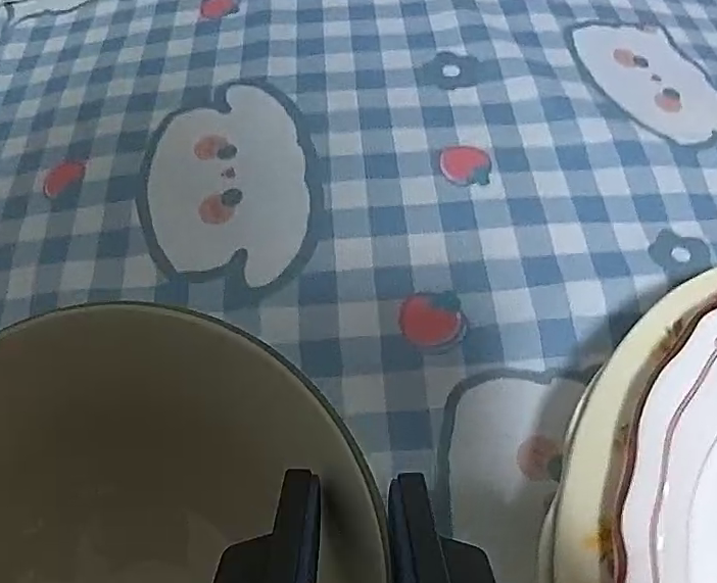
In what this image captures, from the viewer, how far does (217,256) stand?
24.8 cm

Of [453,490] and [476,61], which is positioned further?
[476,61]

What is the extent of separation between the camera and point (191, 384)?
5.50 inches

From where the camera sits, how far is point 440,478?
0.657 feet

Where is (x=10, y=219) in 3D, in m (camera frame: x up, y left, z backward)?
(0.037, 0.164, -0.265)

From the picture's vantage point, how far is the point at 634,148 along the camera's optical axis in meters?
0.269

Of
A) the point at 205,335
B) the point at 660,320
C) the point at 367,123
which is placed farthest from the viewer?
the point at 367,123

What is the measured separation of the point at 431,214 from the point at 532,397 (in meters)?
0.086

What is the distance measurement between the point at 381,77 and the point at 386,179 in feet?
0.220

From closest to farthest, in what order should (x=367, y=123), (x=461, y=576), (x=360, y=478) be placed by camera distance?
(x=461, y=576) < (x=360, y=478) < (x=367, y=123)

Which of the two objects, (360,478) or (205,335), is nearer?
(360,478)

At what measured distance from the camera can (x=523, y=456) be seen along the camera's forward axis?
0.664ft

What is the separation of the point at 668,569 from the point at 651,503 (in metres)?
0.020

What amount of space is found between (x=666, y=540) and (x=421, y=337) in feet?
0.371

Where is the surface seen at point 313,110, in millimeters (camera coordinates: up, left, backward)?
(85, 21, -287)

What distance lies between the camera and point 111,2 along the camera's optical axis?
35.1 cm

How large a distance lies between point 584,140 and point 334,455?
0.216 m

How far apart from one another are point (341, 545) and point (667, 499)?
94mm

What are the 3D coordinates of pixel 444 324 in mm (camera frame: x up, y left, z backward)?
(-12, -32, -229)

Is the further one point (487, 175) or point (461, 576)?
point (487, 175)

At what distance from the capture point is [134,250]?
0.251 m

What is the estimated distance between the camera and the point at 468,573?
86 millimetres

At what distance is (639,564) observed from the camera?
13.6 centimetres
